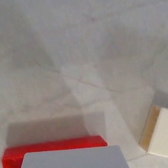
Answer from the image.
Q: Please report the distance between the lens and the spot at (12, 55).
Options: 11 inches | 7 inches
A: 7 inches
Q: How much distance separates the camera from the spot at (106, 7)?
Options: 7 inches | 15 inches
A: 7 inches
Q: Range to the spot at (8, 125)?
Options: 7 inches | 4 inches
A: 7 inches
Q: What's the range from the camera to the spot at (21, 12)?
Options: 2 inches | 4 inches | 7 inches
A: 7 inches
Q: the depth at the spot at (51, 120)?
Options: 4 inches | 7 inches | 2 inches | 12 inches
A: 7 inches
